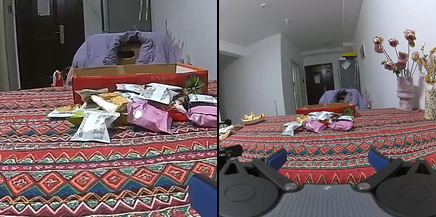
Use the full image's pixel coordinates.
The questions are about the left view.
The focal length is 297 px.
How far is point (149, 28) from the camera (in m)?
3.30
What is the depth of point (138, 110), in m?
0.48
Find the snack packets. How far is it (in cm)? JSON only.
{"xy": [138, 109], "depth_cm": 48.5}
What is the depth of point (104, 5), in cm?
322.0
